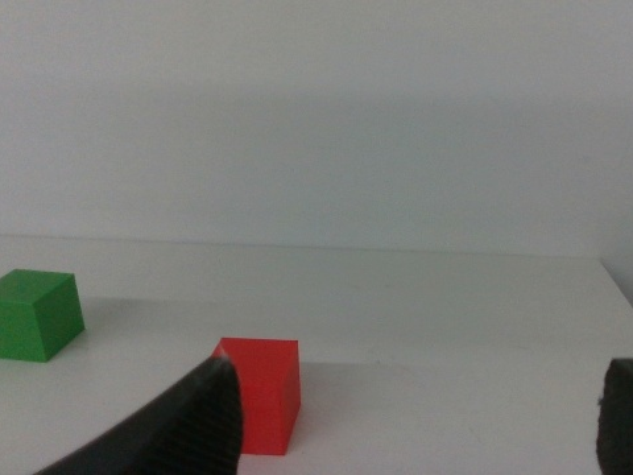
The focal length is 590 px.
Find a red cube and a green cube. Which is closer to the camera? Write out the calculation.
Red cube: pixel (265, 358), depth ≈ 36.5 cm
Green cube: pixel (25, 309), depth ≈ 43.5 cm
Comparison: 36.5 < 43.5
Closer to the camera: red cube
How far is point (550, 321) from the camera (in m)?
0.52
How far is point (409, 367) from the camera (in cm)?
45.2
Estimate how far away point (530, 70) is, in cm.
58.3
